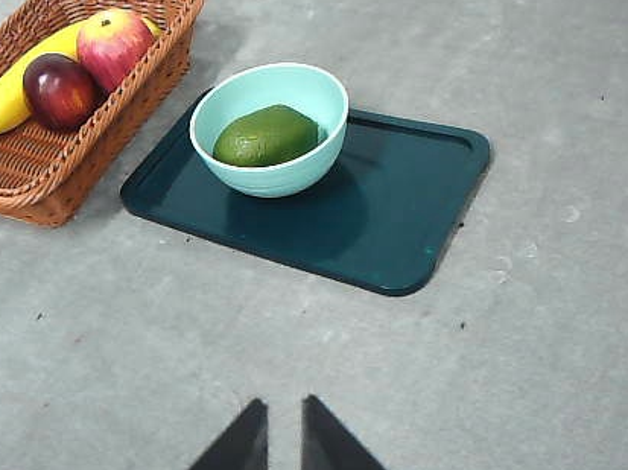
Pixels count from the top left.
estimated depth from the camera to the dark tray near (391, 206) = 0.50 m
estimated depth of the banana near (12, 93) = 0.61 m
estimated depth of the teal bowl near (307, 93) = 0.54 m
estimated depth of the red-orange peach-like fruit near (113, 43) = 0.57 m
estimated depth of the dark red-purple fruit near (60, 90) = 0.57 m
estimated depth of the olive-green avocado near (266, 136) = 0.50 m
